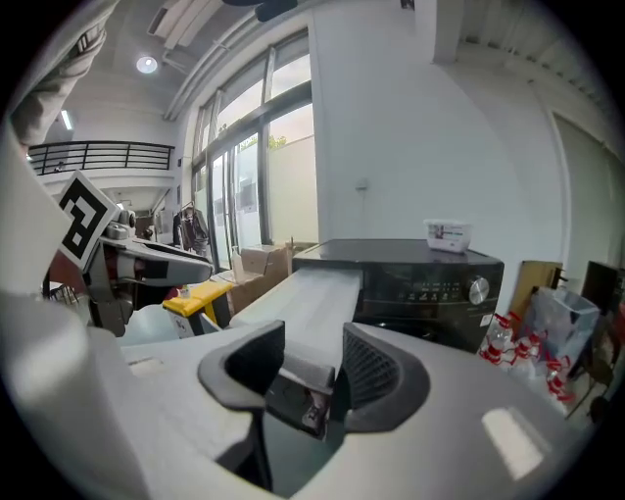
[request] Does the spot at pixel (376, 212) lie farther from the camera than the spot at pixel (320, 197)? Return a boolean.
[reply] False
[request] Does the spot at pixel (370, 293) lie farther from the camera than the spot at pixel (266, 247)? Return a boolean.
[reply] False
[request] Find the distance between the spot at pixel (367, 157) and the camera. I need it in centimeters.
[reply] 96.7 cm.
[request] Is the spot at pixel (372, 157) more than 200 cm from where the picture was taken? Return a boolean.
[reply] False
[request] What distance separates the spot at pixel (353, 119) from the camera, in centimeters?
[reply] 94.5 cm.
